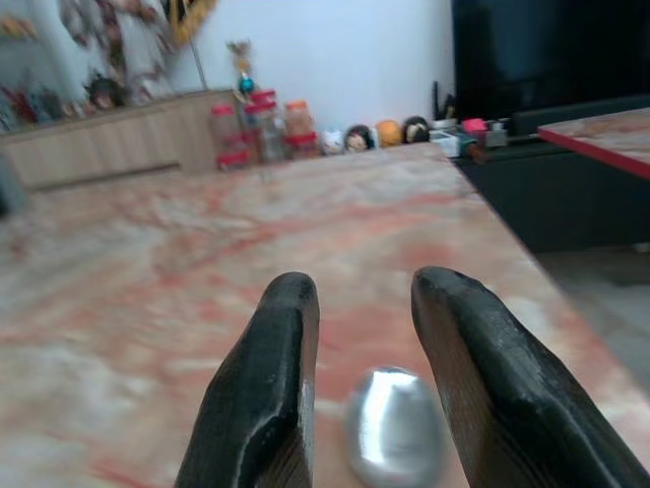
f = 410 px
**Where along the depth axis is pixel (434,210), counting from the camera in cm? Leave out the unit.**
45.5

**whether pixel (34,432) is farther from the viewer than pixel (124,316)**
Nope.

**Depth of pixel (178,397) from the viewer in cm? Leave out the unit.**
23.9

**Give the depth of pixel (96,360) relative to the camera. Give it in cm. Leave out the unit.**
28.9

